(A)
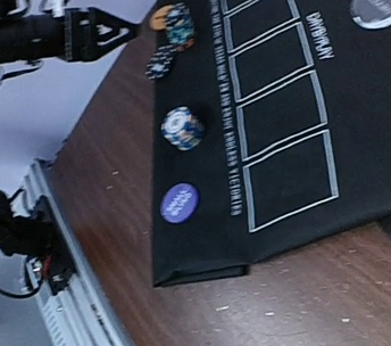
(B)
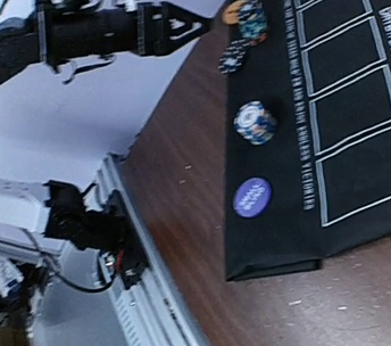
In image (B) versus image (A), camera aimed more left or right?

Left.

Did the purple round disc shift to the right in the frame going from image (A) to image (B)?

Yes.

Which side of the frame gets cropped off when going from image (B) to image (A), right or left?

Left.

